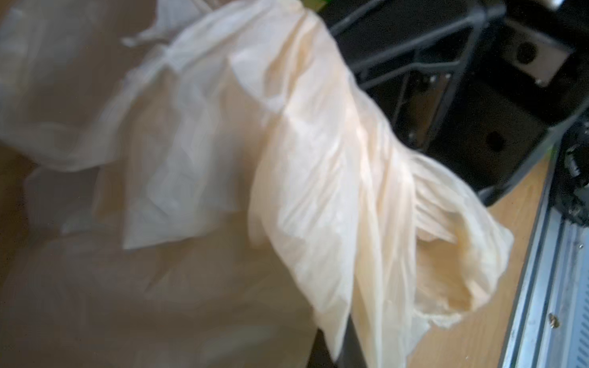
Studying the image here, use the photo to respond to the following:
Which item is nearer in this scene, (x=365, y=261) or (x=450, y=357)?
(x=365, y=261)

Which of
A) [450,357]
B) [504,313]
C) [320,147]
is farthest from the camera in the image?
[504,313]

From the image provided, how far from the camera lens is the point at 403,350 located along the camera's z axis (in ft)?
0.266

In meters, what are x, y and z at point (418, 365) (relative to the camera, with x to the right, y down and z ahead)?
(0.133, 0.181, 0.278)

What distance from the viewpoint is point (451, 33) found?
0.237ft

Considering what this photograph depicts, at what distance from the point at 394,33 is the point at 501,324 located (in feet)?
1.274

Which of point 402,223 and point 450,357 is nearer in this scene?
point 402,223

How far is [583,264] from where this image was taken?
355 mm

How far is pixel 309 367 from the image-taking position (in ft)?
0.232

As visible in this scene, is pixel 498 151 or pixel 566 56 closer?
pixel 566 56

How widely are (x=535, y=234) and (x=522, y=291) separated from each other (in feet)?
0.283

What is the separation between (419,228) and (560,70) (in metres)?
0.065

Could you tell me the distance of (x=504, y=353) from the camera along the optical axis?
0.983ft

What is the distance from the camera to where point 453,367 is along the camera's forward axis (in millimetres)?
286

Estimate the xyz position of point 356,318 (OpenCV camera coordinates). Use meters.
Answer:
(0.018, 0.036, 0.077)

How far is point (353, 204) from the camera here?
2.62 inches

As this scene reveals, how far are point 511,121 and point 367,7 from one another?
0.061 metres

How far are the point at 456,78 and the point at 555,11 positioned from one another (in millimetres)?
35

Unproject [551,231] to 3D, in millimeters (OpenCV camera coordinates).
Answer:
(389, 68, 361)

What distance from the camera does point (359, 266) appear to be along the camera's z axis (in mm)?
74

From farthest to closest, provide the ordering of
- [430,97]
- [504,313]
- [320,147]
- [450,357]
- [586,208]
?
[586,208]
[504,313]
[450,357]
[430,97]
[320,147]

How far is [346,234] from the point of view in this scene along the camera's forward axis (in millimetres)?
67
